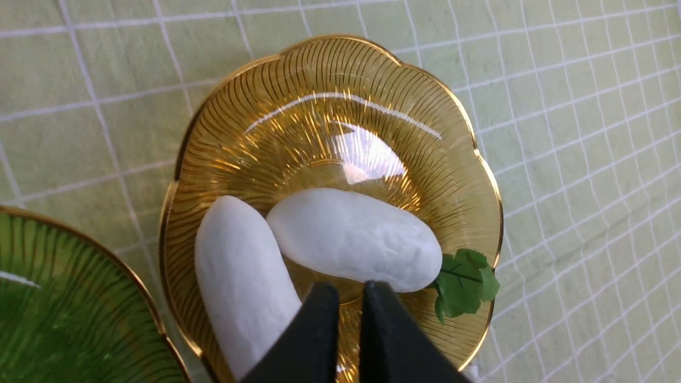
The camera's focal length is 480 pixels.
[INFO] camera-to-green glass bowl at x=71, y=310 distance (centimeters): 24.0
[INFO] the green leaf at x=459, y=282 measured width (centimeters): 3.1
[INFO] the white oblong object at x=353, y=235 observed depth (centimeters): 28.1
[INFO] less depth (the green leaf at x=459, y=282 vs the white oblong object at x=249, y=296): white oblong object
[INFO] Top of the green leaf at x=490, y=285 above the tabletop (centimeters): 4.5
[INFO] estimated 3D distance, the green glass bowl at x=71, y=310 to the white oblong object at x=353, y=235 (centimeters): 15.1
